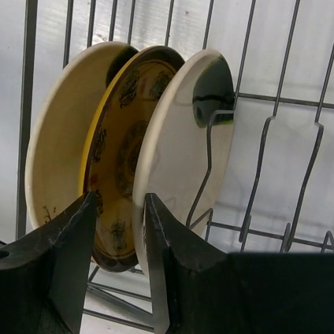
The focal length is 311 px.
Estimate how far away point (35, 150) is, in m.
0.155
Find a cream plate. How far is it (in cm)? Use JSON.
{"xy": [57, 139], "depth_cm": 16.4}
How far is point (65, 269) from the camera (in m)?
0.081
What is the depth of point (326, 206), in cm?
25.6
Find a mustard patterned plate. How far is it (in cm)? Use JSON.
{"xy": [129, 131], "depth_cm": 18.8}
